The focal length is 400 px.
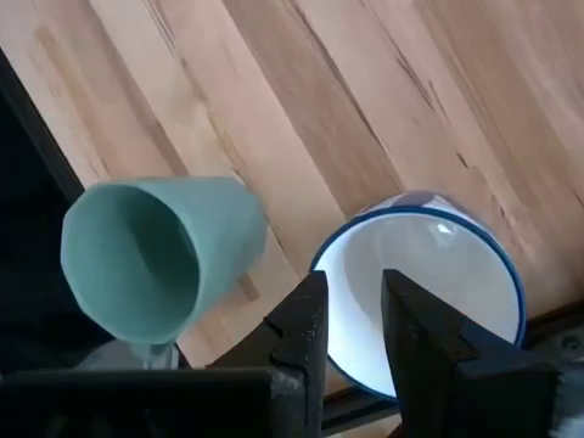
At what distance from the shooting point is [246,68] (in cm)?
26.6

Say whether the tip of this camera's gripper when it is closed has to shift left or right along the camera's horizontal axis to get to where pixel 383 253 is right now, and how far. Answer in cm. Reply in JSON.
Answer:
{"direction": "right", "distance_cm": 1.9}

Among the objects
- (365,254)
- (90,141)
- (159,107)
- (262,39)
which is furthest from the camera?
(90,141)

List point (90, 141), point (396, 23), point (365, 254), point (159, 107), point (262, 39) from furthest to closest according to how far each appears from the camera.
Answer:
point (90, 141)
point (159, 107)
point (262, 39)
point (396, 23)
point (365, 254)

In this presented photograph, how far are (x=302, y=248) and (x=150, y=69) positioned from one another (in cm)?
17.0

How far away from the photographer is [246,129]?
275 millimetres

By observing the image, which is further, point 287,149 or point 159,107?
point 159,107

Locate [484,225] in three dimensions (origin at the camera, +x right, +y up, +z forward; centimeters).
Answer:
(11.8, -0.4, 23.2)

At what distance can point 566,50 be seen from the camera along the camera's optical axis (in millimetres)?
201

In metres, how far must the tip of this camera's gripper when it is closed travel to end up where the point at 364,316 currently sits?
0.06

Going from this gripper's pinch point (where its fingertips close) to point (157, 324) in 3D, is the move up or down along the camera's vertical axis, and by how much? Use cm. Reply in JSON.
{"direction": "down", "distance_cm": 4.0}

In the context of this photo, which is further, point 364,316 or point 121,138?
point 121,138

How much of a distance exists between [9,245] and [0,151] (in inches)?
3.51

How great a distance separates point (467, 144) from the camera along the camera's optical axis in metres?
0.23

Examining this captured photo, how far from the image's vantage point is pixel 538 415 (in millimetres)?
39

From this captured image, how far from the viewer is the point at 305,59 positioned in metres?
0.25

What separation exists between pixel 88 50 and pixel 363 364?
30.0 centimetres

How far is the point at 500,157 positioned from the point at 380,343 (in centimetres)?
13.5

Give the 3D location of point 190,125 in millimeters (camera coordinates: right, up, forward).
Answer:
(-73, 67, 290)

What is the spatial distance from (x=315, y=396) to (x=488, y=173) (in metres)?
0.20

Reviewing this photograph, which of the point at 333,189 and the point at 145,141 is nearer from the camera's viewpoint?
the point at 333,189

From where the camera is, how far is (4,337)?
43.8 centimetres

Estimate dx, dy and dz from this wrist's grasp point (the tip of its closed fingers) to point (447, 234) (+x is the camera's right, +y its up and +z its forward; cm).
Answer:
(4.0, 1.3, 3.5)

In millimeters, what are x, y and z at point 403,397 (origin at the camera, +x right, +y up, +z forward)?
(24, -38, 83)

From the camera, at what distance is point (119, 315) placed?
228 millimetres

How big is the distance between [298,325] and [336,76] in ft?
0.68

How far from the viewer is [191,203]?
0.20m
